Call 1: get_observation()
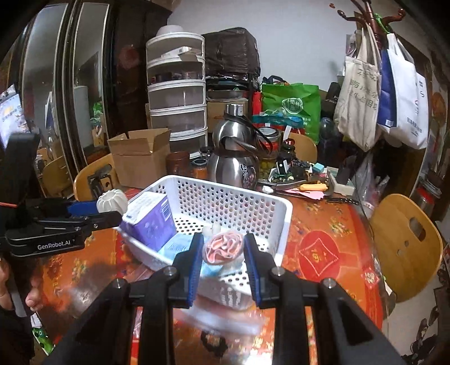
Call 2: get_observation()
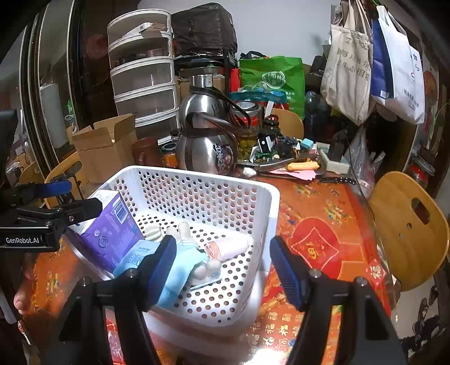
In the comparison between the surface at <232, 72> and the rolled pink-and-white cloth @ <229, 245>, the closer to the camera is the rolled pink-and-white cloth @ <229, 245>.
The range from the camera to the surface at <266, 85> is 78.9 centimetres.
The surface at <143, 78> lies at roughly 41.8 centimetres from the camera.
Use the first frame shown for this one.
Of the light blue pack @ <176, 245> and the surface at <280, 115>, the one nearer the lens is the light blue pack @ <176, 245>.
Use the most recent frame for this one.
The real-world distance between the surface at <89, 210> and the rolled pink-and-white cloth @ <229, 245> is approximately 21.0 centimetres.
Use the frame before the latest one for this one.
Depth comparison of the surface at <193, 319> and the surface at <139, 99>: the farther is the surface at <139, 99>.
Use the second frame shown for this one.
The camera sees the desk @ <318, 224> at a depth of 33.5 centimetres.
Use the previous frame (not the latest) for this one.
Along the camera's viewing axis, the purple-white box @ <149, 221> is 27.7 centimetres out.
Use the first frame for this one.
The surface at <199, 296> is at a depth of 26.7 centimetres.
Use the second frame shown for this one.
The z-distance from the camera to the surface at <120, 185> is 30.5 centimetres.
